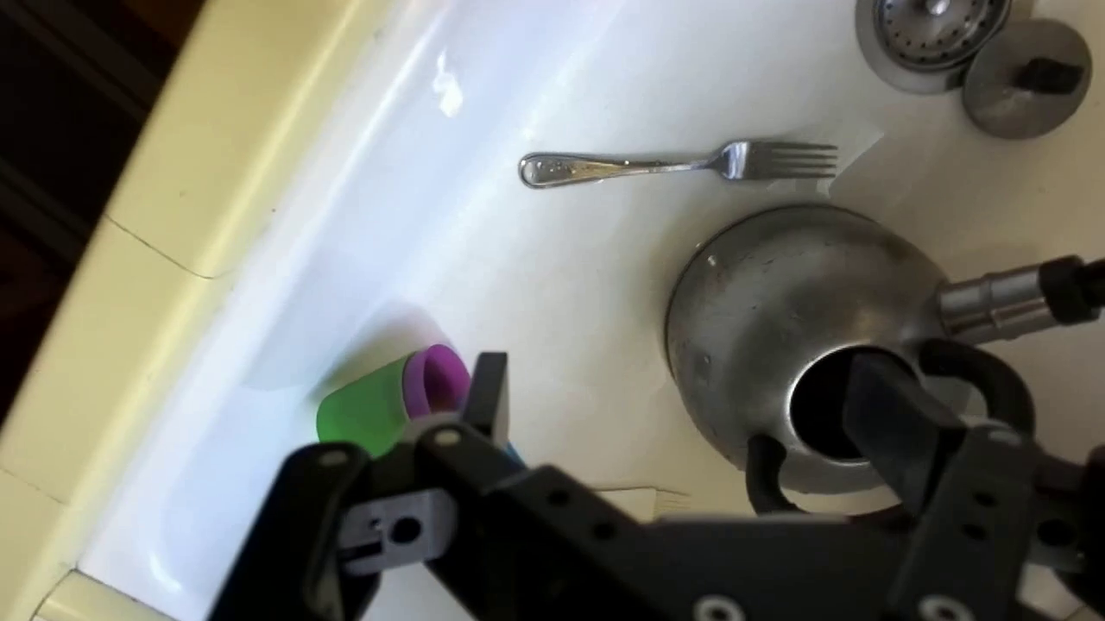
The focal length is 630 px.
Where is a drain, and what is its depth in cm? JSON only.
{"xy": [937, 27], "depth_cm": 41.4}
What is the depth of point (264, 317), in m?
0.333
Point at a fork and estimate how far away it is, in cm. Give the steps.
Location: (622, 167)
Opposite edges: (518, 168), (836, 157)
Apparent size = √((836 − 518)² + (168 − 157)²) = 318 px
True size ≈ 22.0 cm
Distance from the camera = focal length × true size / apparent size = 630 × 22.0 / 318 = 43.6 cm
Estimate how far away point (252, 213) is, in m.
0.295
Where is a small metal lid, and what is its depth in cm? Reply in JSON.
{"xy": [1026, 83], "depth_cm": 39.7}
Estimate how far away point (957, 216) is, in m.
0.446
